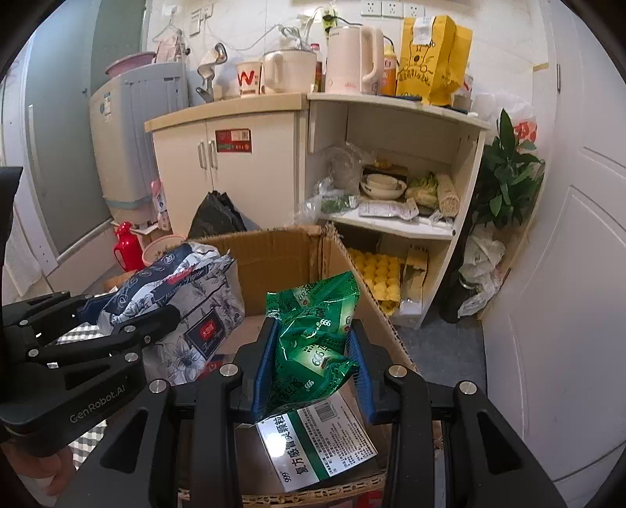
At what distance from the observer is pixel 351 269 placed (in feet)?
0.803

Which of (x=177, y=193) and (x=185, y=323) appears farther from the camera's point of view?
(x=177, y=193)

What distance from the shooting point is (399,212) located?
0.709 metres

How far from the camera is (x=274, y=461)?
136 mm

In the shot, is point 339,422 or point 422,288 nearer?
point 339,422

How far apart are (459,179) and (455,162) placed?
0.135 metres

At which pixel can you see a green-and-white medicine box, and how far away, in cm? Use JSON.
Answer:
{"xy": [317, 441], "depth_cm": 15.1}

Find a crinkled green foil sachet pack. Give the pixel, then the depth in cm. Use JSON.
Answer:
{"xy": [313, 343], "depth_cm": 10.2}

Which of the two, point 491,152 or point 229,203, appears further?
point 229,203

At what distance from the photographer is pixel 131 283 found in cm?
13.9

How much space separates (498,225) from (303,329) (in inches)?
32.31

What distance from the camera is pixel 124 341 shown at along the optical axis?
3.46 inches

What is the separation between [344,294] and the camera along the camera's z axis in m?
0.116

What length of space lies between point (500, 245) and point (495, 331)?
0.344 meters

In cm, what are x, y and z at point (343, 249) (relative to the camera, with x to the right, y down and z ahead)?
(3.4, -1.5, 27.0)

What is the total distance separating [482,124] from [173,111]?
50.23 inches

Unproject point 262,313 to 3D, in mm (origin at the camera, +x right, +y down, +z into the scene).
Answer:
(-78, 80, 367)

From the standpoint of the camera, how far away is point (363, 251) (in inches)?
41.64

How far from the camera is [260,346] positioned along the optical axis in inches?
3.64
